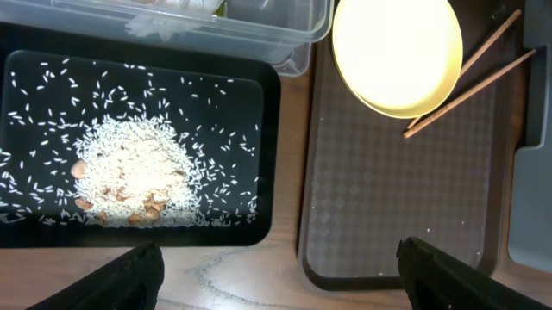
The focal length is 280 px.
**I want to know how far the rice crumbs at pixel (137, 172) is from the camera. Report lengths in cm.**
About 28.8 centimeters.

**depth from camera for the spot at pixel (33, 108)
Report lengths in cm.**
Depth: 26.6 centimeters.

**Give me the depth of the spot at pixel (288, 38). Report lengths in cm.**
23.0 centimeters, roughly.

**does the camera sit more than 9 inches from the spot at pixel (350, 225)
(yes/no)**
yes

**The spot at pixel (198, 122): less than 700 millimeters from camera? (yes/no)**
yes

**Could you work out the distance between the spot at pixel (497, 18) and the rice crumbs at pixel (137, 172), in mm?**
Approximately 526 millimeters.

